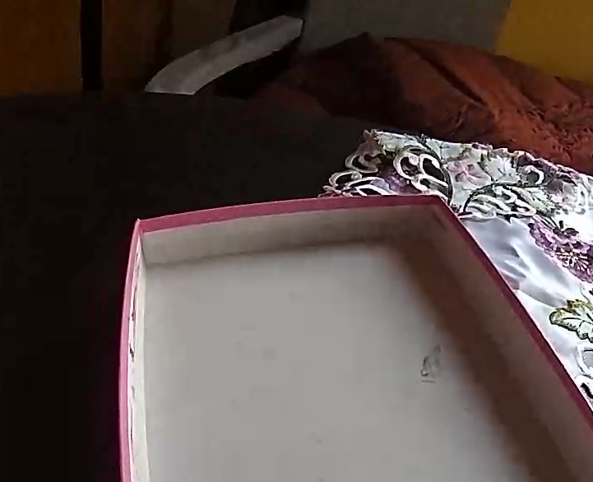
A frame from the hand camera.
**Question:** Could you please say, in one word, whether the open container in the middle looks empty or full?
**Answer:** Empty

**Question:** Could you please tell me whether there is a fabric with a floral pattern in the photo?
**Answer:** Yes, there is a fabric with a floral pattern on the right.

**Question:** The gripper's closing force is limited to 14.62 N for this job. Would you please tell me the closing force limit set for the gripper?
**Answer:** 14.62 N

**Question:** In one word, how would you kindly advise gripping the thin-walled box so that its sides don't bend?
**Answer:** Gently

**Question:** Which is closer to where the photo was taken from, the spot at pixel (43,259) or the spot at pixel (464,194)?
**Answer:** The spot at pixel (43,259)

**Question:** What distance is the pink-rimmed white box seen at (271,390) from the camera at?
**Answer:** 222 millimetres

